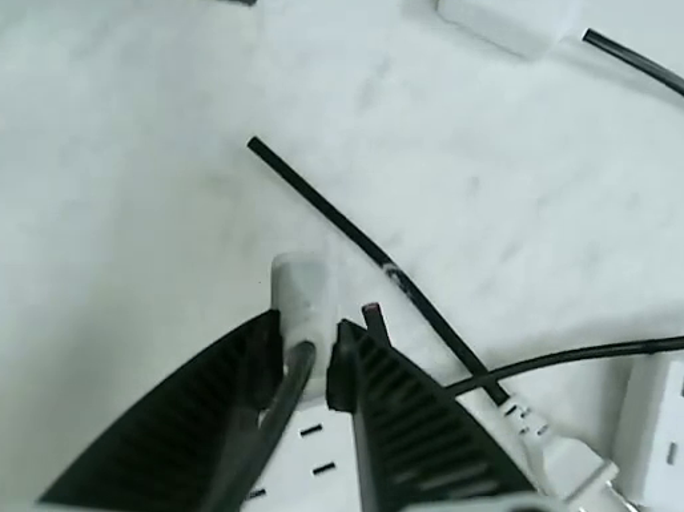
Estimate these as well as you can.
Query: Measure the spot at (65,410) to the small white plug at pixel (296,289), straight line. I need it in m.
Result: around 0.120 meters
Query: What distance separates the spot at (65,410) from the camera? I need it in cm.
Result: around 20.7 centimeters
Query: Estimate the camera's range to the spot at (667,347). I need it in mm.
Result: around 221 millimeters
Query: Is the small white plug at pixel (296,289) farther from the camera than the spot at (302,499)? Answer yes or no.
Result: no
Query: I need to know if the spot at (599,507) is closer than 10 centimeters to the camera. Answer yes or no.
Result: no
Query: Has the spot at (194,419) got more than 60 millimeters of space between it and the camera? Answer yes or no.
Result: yes
